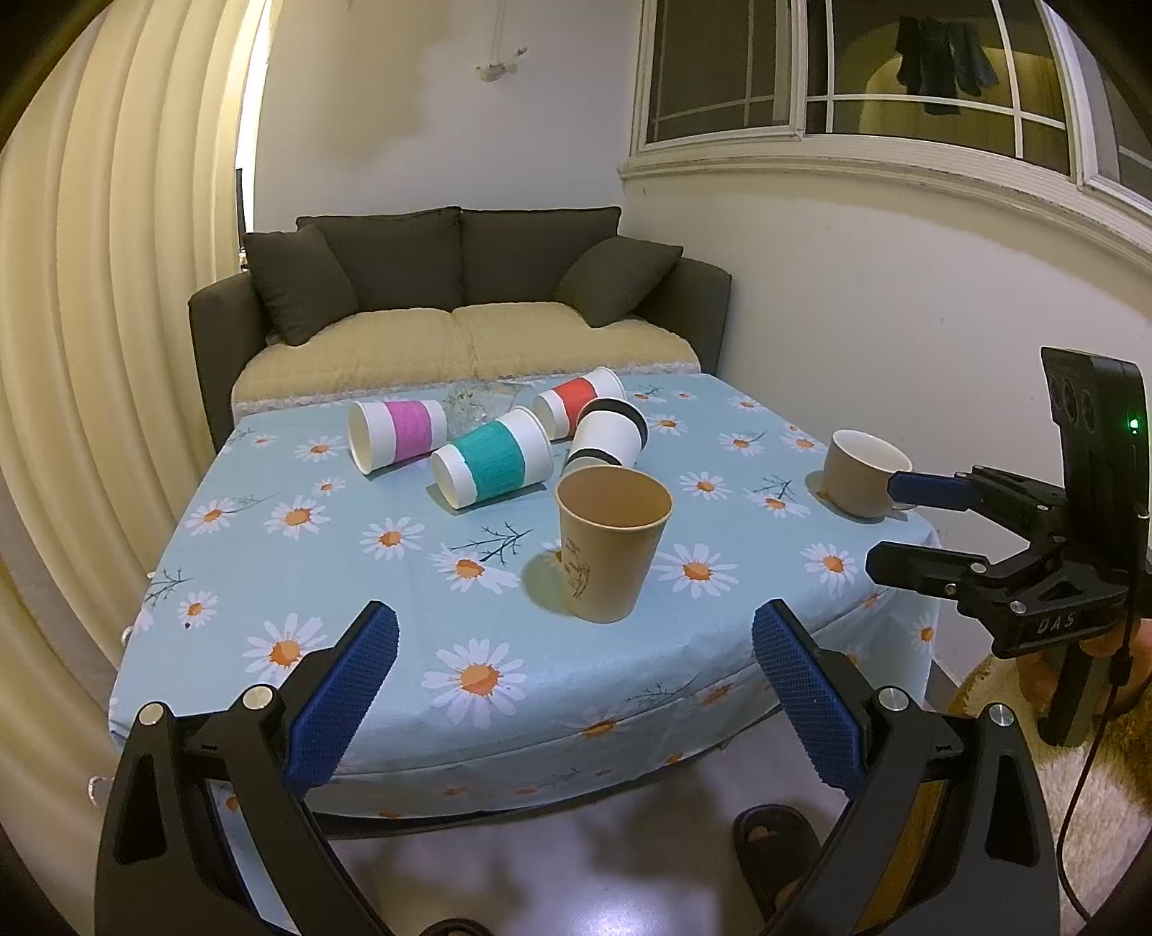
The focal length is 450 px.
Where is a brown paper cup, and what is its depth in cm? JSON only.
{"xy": [613, 511], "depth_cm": 29.4}
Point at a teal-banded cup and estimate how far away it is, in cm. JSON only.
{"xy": [502, 456], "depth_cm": 36.8}
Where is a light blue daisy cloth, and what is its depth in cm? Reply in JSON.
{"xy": [505, 703], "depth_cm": 23.1}
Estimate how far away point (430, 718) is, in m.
0.21
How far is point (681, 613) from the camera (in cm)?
29.5
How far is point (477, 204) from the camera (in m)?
1.30
